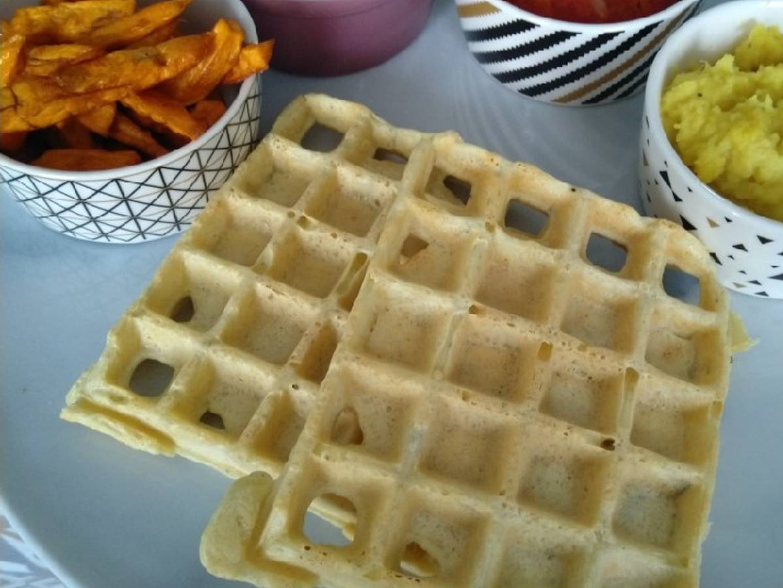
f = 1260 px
Measure the orange sweet potato slice at <136, 65> for me, longest side. Report lengths in cm. -> It measures roughly 4.7 centimetres.
distance the savory waffle at <251, 296> and the orange sweet potato slice at <136, 65>
Report lengths in cm. -> I get 7.6 centimetres.
I'm about to grab the orange sweet potato slice at <136, 65>. How wide is it, in cm? -> Looks like 1.2 centimetres.
I want to know how far the orange sweet potato slice at <136, 65> is from the camera. Report lengths in cm. -> Roughly 37.2 centimetres from the viewpoint.
